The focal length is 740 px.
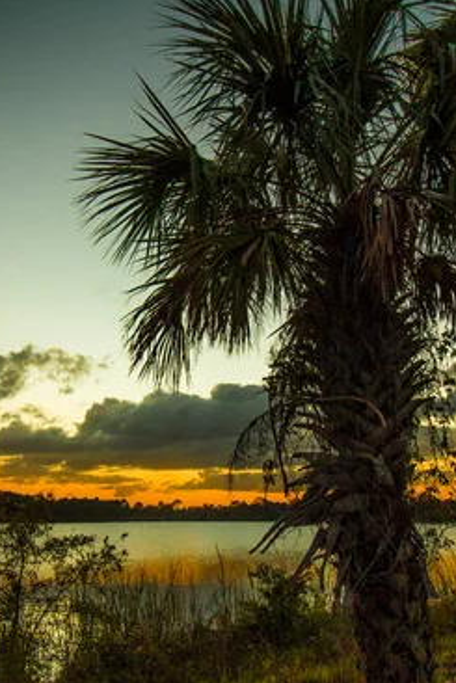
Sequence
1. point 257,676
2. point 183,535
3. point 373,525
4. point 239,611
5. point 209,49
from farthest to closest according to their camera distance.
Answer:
point 183,535, point 239,611, point 257,676, point 209,49, point 373,525

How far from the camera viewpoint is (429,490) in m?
7.21

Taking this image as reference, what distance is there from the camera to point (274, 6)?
5.04m

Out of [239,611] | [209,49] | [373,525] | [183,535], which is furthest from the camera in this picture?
[183,535]

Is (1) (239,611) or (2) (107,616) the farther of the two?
(1) (239,611)

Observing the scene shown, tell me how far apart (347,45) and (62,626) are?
7970 mm

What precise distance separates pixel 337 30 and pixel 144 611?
28.1 feet

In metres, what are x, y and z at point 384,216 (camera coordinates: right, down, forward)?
(0.83, -0.66, 4.09)

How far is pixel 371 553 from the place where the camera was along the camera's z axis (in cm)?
454

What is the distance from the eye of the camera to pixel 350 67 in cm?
532

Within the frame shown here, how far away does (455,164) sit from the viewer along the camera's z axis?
15.3 ft

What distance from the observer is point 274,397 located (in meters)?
5.25

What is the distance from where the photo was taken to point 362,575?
4.50 metres

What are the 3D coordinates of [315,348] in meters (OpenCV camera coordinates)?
(0.60, 0.06, 5.15)

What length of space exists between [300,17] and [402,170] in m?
1.22

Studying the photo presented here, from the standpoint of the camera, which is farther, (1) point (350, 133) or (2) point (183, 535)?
(2) point (183, 535)

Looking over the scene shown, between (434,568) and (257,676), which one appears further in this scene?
(434,568)

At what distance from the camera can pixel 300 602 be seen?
11.0 m

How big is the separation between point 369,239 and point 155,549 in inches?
1699

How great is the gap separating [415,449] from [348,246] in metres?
1.45

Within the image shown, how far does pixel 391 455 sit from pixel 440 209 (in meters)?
1.64

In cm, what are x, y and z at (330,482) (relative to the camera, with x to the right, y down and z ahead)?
(65, 90, 470)

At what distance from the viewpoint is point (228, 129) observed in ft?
17.8
